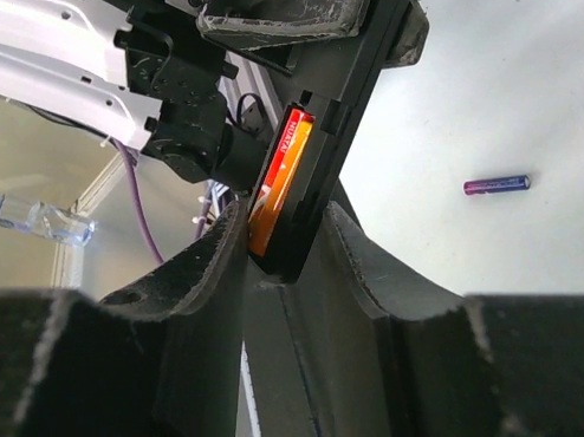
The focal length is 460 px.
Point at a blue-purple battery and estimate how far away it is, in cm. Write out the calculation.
Pixel: (521, 182)
Opposite edges: (463, 189), (529, 182)
Apparent span = √((529 - 463)² + (189 - 182)²) = 66 px
True span ≈ 4.4 cm
Depth = focal length · true span / apparent span = 460 · 4.4 / 66 = 30.7 cm
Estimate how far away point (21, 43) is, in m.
0.312
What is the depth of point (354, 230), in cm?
11.3
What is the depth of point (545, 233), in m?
0.290
